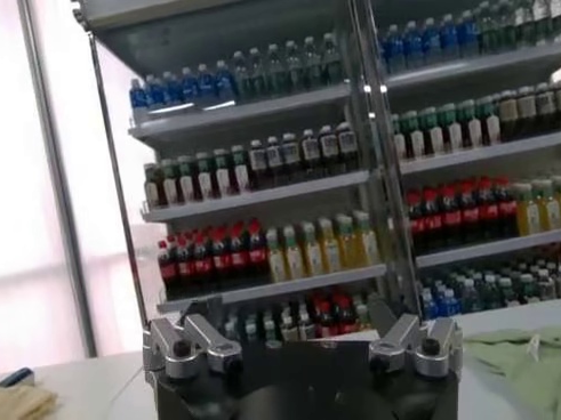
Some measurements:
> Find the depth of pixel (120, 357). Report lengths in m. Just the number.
0.71
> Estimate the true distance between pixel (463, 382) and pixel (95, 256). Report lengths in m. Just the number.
2.17
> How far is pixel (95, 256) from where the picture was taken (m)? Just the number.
2.17
